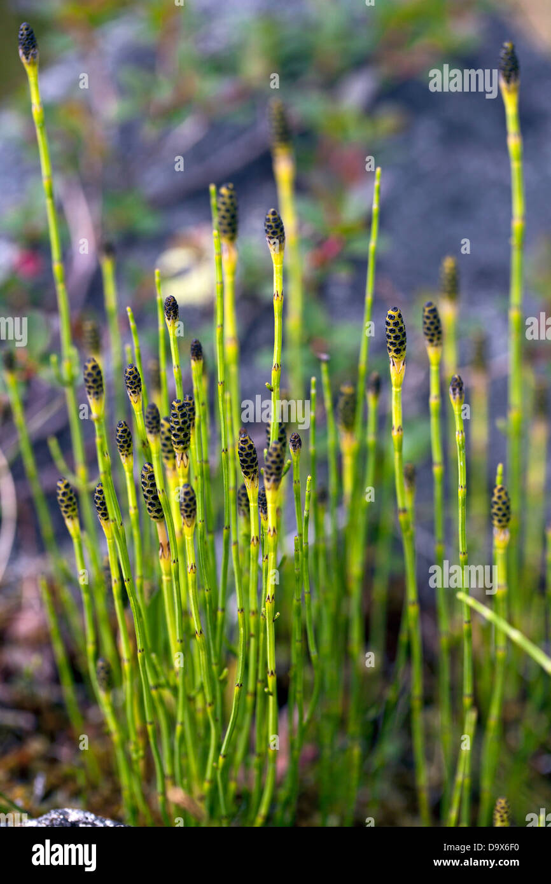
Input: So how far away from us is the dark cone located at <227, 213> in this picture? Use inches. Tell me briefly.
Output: Somewhere near 18 in.
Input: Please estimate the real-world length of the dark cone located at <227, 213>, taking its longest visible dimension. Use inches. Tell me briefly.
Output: Around 1 in long.
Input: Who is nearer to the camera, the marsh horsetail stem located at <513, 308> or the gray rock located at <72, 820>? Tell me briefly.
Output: The gray rock, it seems.
